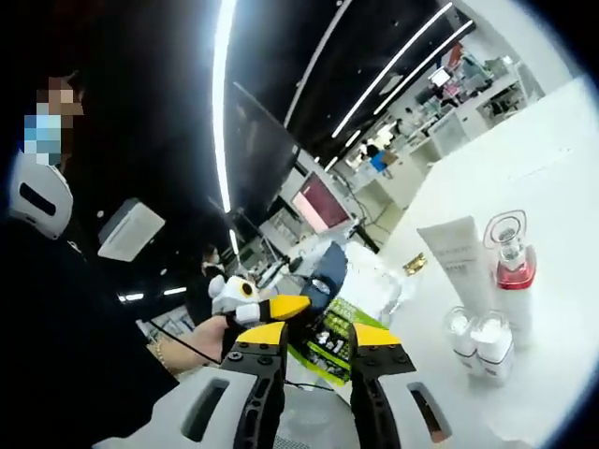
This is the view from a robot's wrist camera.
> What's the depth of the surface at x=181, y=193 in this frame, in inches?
107.5
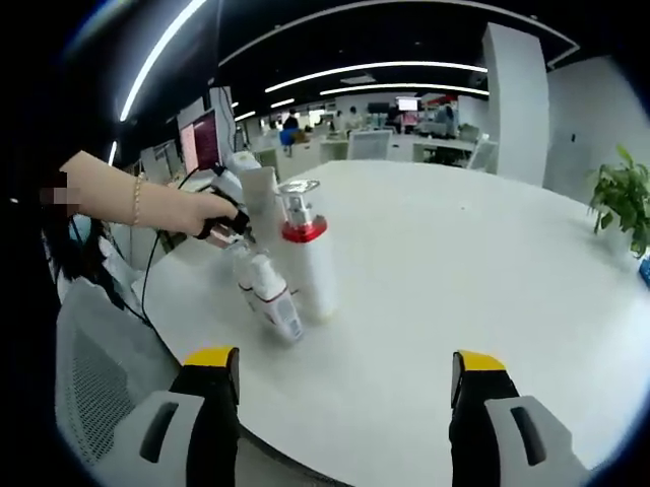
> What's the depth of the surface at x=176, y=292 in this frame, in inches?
13.1
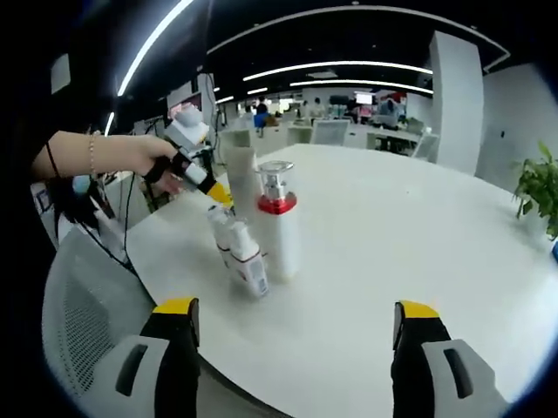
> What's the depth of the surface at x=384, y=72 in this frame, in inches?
146.0
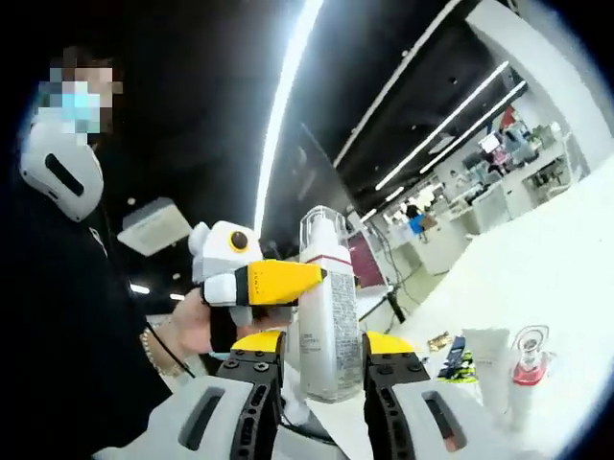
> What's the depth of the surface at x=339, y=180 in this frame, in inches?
23.1
